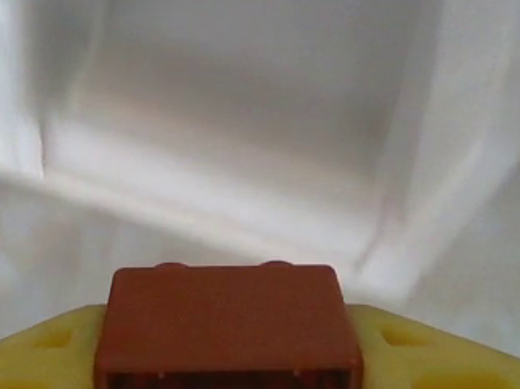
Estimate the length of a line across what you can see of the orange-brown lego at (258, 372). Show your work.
Real size: about 3.1 cm
Edges: (94, 372), (362, 372)
Size in the image = 362 - 94 = 268 px
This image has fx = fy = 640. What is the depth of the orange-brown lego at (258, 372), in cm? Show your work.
Depth = focal length * real size / size in the image = 640 * 3.1 / 268 = 7.4 cm
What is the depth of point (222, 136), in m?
0.21
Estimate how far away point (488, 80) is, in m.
0.13
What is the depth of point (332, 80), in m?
0.21
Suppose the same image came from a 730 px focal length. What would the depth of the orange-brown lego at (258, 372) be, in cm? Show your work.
Depth = focal length * real size / size in the image = 730 * 3.1 / 268 = 8.4 cm
